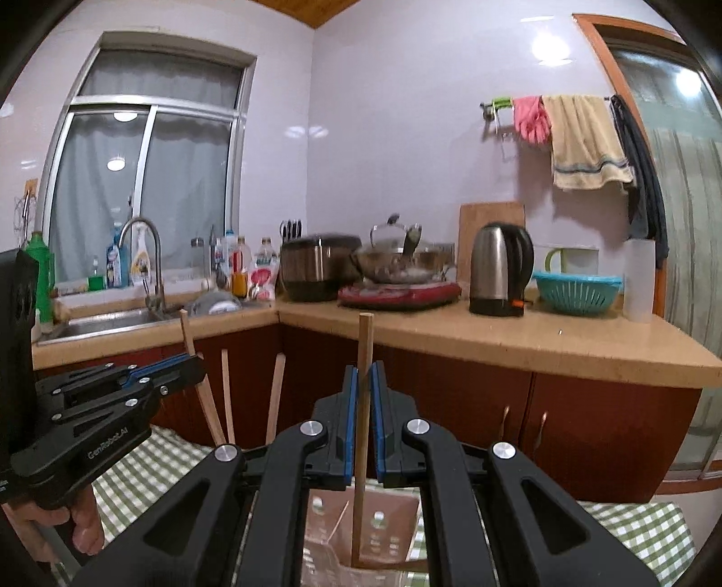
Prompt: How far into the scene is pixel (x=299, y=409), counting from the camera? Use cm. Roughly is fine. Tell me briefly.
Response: The distance between the lens and pixel (x=299, y=409) is 84 cm.

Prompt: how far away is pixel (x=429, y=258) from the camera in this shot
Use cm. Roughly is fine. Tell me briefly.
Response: The depth of pixel (x=429, y=258) is 76 cm.

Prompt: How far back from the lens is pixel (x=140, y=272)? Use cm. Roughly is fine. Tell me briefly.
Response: Pixel (x=140, y=272) lies at roughly 92 cm from the camera.

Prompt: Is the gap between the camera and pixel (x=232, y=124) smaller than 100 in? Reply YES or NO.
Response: YES.

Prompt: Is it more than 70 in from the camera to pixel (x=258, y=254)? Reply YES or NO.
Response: NO.

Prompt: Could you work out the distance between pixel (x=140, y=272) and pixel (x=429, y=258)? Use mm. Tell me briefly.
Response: Pixel (x=140, y=272) and pixel (x=429, y=258) sit about 1173 mm from each other.

